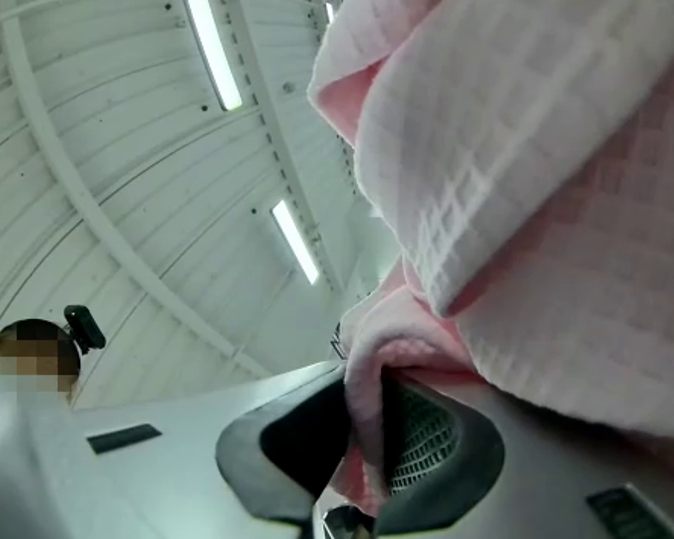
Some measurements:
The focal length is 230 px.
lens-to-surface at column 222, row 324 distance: 7.7 feet
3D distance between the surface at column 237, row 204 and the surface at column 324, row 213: 6.1 feet
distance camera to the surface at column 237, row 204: 7.7 feet
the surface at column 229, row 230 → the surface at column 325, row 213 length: 6.6 feet
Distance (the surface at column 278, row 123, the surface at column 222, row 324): 7.6 feet
